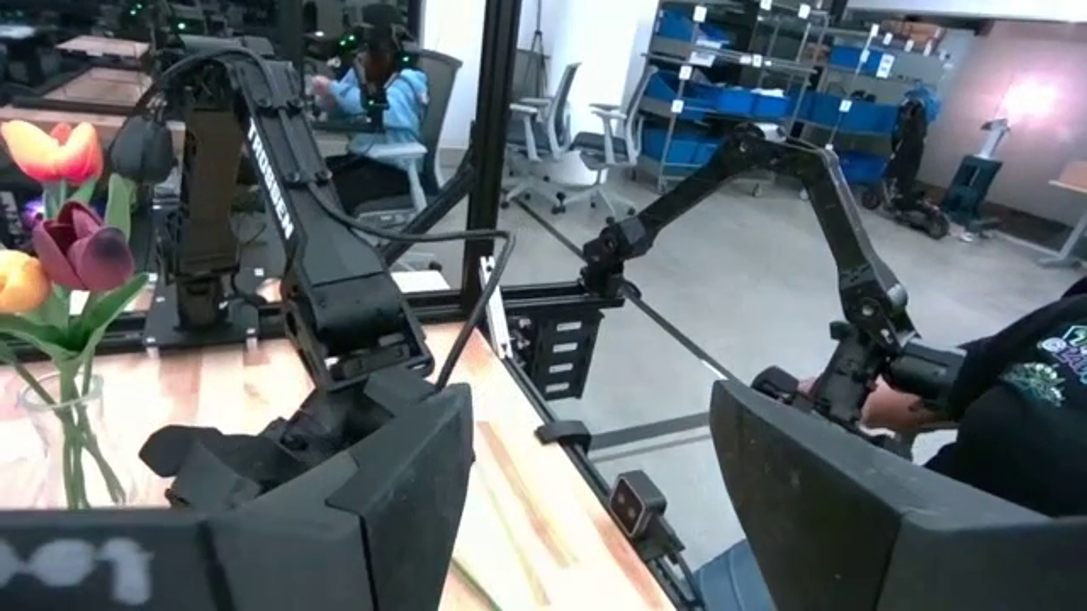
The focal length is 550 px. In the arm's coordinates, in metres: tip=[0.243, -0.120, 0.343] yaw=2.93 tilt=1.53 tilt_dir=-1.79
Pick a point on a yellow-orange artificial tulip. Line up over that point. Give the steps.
Yellow-orange artificial tulip: pixel (28, 280)
Going straight down, the gripper lands: below the image
Offset right in the image: about -0.248 m
Offset up in the image: about 0.147 m
Image right, in the arm's axes = (cos(yaw), sin(yaw)) = (cos(2.93), sin(2.93)) = (-0.978, 0.210)
Image up, in the arm's axes = (-sin(yaw), cos(yaw)) = (-0.210, -0.978)
Move = offset right * image right + offset up * image up = -0.248 * (-0.978, 0.210) + 0.147 * (-0.210, -0.978) = (0.212, -0.196) m
Goal = tip + move = (0.243, -0.120) + (0.212, -0.196) = (0.455, -0.316) m
Length of the move = sqrt(0.212^2 + (-0.196)^2) = 0.289 m
Lined up before moving (within 0.02 m)? 0.289 >= 0.02, so no
